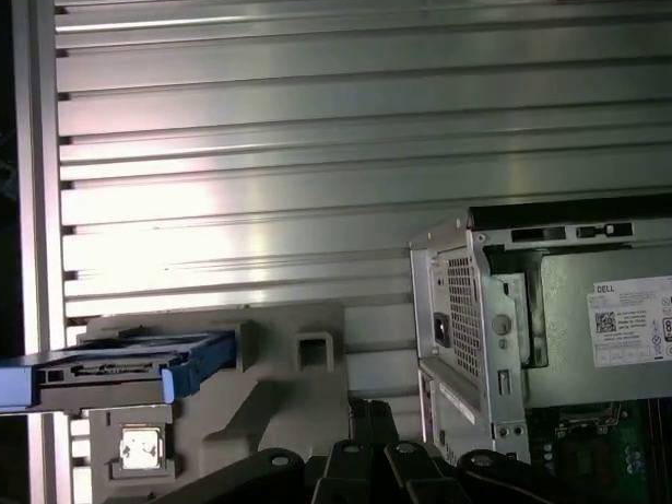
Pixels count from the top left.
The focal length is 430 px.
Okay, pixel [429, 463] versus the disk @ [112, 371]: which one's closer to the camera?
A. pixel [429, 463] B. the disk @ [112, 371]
A
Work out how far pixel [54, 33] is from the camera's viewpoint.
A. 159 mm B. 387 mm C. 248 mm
B
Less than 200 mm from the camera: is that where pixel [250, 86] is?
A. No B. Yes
A
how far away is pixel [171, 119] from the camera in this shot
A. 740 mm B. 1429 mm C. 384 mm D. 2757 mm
C
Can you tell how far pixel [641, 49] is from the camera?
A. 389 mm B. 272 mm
A
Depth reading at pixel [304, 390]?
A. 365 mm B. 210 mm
A
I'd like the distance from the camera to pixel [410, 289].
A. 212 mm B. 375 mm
B
